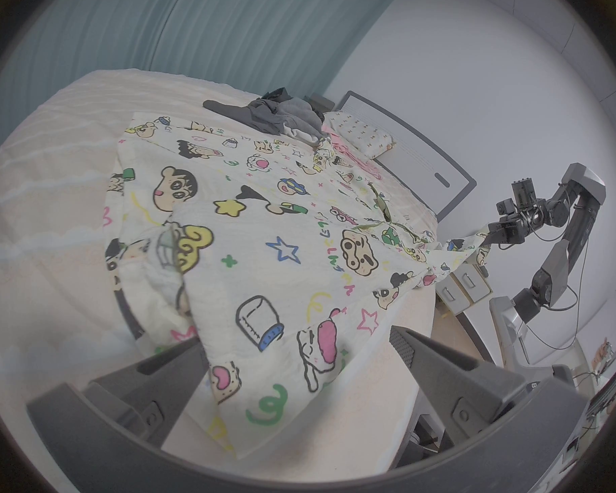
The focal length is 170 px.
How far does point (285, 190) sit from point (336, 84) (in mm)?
2064

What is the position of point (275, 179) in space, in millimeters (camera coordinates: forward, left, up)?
(215, 42, 87)

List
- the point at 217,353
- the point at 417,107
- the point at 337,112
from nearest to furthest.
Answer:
the point at 217,353
the point at 417,107
the point at 337,112

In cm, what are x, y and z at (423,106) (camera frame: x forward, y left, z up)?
(103.2, -95.7, 114.7)

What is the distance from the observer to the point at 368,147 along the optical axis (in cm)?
121.7

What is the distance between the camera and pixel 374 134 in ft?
4.139

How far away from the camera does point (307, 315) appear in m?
0.099

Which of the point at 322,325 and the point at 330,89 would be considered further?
the point at 330,89

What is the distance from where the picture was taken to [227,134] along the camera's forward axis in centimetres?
23.3

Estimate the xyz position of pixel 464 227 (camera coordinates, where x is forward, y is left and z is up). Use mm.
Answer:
(1122, -1268, 148)

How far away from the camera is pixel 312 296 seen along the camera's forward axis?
106 millimetres

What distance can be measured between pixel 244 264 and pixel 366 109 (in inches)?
73.96

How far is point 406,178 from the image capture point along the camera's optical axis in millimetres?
1312

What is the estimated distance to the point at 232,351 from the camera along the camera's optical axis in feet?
0.218

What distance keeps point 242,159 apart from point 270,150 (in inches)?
3.32

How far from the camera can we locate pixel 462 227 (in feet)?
3.708

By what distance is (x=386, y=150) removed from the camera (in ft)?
4.331

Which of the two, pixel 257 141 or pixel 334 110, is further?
pixel 334 110

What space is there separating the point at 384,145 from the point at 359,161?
2.581 ft

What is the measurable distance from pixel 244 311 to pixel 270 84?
186.2 centimetres

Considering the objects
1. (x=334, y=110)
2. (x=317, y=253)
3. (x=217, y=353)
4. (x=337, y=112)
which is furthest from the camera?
(x=334, y=110)

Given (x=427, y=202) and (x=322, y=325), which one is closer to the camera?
(x=322, y=325)

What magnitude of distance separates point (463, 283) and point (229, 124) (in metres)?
1.595
